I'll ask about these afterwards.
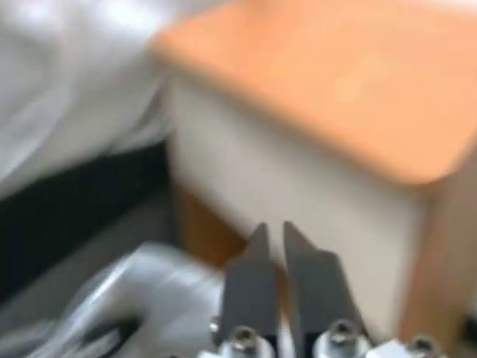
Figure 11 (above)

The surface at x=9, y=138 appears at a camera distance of 427 mm.
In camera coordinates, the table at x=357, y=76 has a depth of 412 mm.
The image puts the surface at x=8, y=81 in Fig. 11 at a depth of 400 mm.
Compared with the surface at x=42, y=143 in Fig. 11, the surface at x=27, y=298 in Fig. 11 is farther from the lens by 99 mm.
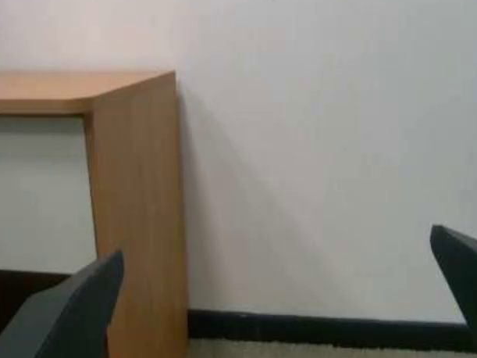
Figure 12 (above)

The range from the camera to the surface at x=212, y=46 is 714 mm.
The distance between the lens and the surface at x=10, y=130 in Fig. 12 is 432 mm.
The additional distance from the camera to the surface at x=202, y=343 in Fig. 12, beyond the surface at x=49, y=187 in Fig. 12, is 372 mm.
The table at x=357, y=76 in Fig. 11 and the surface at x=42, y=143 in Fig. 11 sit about 365 mm from each other.
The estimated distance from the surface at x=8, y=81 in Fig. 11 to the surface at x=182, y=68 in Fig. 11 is 187 mm.
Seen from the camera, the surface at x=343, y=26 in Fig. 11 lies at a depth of 515 mm.
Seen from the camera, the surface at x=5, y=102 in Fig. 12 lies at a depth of 412 mm.
